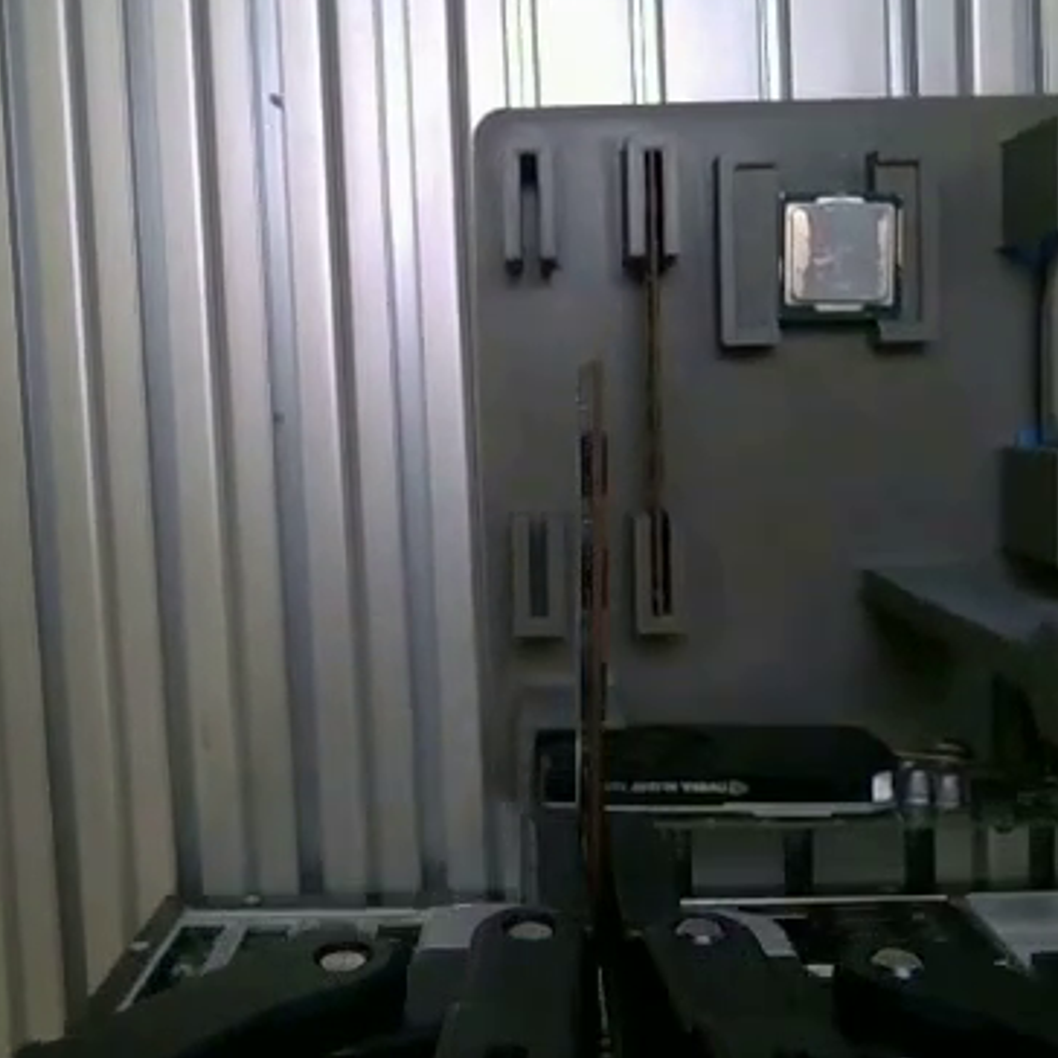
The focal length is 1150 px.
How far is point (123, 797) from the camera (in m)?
0.369
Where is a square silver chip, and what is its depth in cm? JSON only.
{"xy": [838, 236], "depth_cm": 33.5}
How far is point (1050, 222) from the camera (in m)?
0.313
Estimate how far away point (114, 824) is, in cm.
36.9
